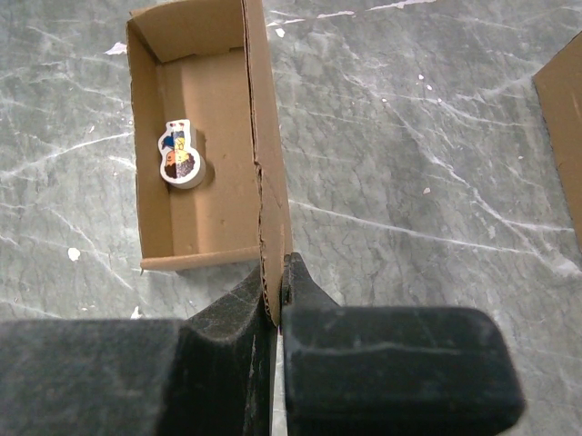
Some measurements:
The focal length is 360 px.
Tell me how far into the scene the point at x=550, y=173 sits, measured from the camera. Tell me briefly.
Measured from the camera, the point at x=550, y=173 is 26.2 cm away.
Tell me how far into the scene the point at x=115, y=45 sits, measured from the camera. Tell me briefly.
Measured from the camera, the point at x=115, y=45 is 30.6 cm away.
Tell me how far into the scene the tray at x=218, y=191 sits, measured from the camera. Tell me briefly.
Measured from the camera, the tray at x=218, y=191 is 27.5 cm away.
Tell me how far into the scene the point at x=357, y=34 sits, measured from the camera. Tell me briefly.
Measured from the camera, the point at x=357, y=34 is 29.3 cm away.
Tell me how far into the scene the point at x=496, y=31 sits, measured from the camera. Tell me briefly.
Measured from the camera, the point at x=496, y=31 is 28.6 cm away.
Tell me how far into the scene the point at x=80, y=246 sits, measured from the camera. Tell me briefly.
Measured from the camera, the point at x=80, y=246 is 27.4 cm away.
